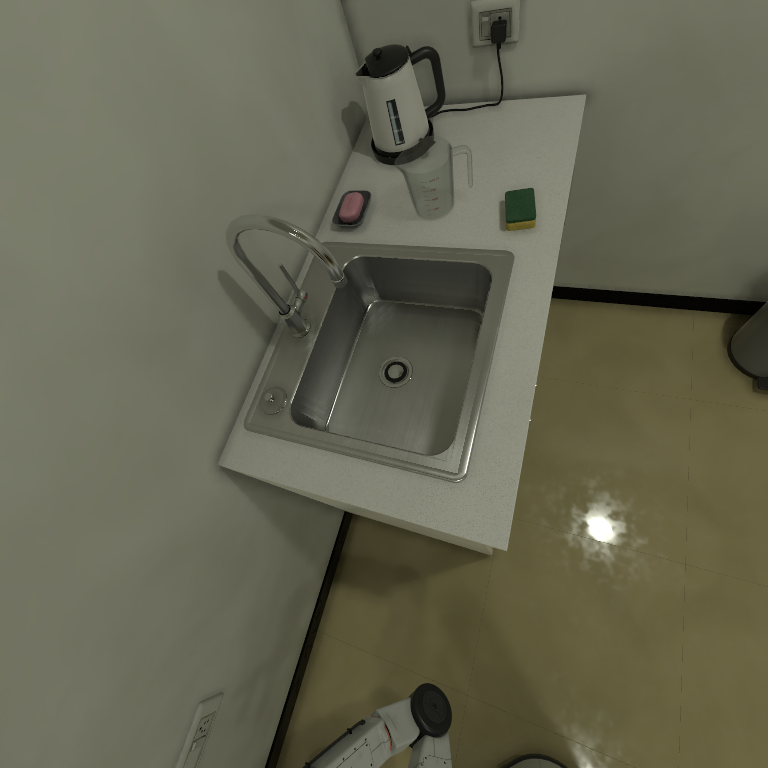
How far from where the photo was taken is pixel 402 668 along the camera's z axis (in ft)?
4.653

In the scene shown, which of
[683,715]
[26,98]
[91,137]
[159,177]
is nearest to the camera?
[26,98]

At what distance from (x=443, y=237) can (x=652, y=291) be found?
1.162 meters

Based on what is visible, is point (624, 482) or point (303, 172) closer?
point (303, 172)

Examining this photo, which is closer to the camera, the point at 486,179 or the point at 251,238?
the point at 251,238

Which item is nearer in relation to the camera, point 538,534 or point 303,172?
point 303,172

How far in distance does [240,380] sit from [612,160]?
1.241m

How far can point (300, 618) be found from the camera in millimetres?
1404

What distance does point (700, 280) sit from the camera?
4.990 ft

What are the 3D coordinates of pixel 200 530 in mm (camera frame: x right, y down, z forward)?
(-399, 318, 873)

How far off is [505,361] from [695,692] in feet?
4.112

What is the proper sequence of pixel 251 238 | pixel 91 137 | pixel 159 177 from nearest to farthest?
pixel 91 137 < pixel 159 177 < pixel 251 238

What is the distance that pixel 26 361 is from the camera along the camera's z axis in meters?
0.524

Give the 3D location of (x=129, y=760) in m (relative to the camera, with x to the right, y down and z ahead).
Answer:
(-0.504, 0.745, 0.795)

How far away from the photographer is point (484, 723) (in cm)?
130.0

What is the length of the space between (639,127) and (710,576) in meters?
1.390

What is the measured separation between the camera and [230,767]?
3.748 ft

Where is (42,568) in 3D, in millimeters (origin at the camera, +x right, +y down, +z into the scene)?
(-497, 268, 584)

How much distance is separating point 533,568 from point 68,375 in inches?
58.05

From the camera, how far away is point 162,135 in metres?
0.645

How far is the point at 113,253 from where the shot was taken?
0.604m

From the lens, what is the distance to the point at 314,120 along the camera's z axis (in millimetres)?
1009

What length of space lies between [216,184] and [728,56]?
1168 mm
